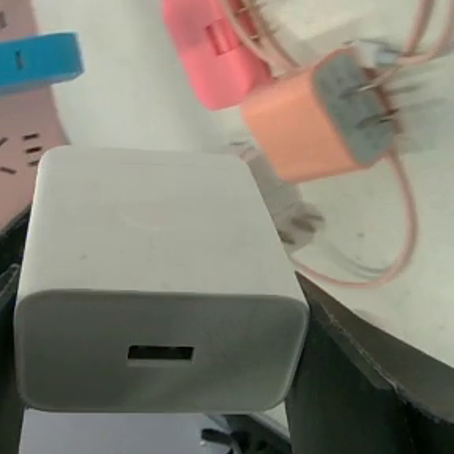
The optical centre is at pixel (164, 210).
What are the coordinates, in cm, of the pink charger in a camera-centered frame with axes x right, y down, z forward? 2.8, -6.8, 29.4
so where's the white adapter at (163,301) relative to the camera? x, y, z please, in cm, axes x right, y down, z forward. 0.0, 1.6, 10.8
